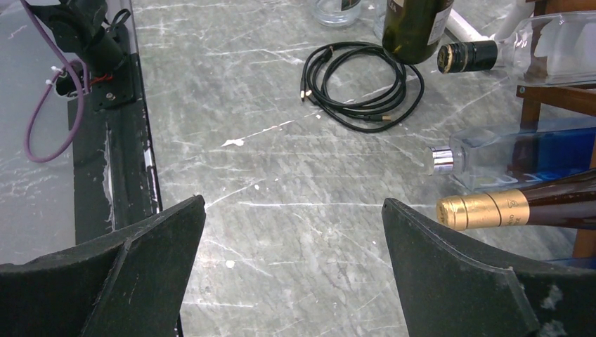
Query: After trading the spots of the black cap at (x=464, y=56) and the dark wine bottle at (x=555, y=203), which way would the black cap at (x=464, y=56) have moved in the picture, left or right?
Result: Right
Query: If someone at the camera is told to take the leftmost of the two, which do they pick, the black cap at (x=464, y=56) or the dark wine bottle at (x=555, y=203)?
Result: The black cap
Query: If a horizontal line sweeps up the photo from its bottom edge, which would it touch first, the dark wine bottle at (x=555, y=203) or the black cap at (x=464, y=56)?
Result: The dark wine bottle
